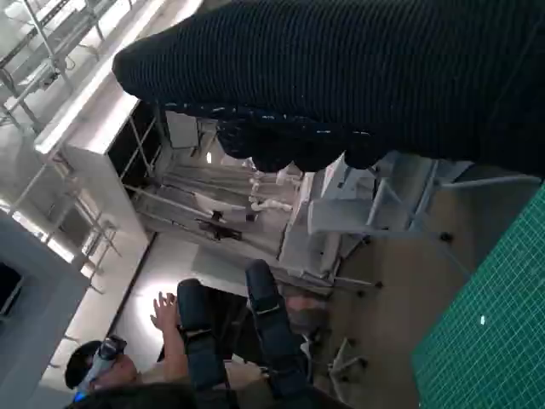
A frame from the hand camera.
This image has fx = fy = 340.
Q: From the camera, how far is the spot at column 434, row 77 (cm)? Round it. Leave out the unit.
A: 7
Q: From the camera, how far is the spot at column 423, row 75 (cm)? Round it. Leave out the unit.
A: 8
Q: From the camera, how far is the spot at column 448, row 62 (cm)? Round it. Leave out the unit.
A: 7
